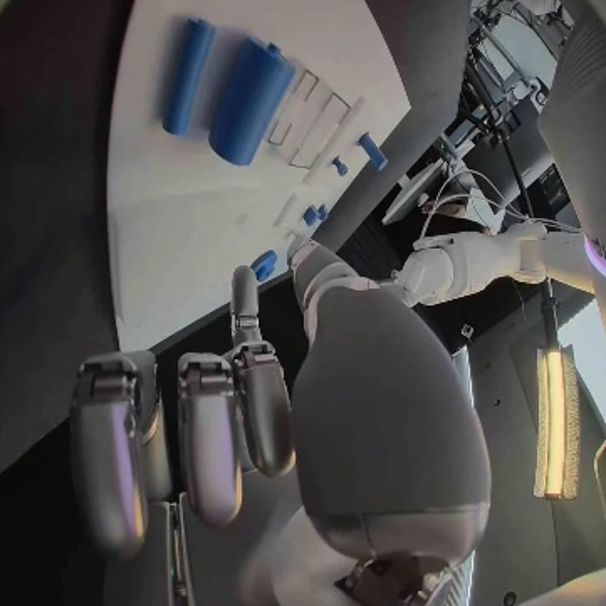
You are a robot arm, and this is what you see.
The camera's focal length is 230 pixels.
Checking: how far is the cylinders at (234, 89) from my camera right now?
10.6 centimeters.
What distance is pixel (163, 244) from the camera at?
17.2 centimeters.
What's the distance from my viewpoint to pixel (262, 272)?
37.0 centimeters.
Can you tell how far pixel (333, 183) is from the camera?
33.6 centimeters.
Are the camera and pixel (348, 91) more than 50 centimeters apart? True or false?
False.
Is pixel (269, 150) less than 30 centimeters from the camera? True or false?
True.
